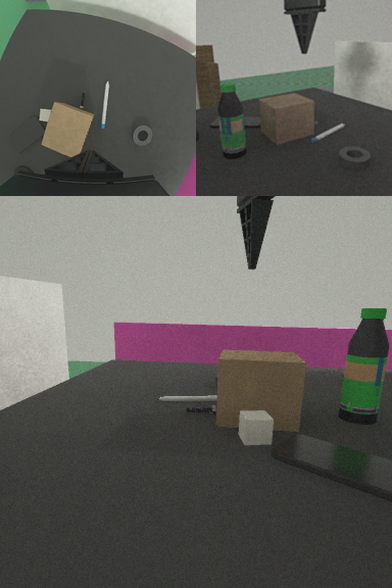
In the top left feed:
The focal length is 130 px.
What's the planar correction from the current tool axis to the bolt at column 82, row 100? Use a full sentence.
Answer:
Pointing the fingers straight at the bolt at column 82, row 100 calls for a shift of 3.3 centimetres left and 8.1 centimetres up.
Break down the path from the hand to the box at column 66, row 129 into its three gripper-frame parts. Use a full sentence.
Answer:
The displacement from the fingertips to the box at column 66, row 129 in the end-effector frame is 5.9 centimetres left, 1.2 centimetres up and 11.6 centimetres forward.
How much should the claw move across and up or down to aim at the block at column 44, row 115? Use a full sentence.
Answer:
The end effector points straight at the block at column 44, row 115 after shifting 13.7 centimetres left and 4.0 centimetres up.
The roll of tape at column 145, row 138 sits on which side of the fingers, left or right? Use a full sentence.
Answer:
Horizontally, the roll of tape at column 145, row 138 is offset from the gripper to the right.
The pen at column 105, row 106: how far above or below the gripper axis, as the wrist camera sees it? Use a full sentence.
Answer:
Seen from the wrist camera, the pen at column 105, row 106 sits off the gripper axis vertically, at 6.5 centimetres up.
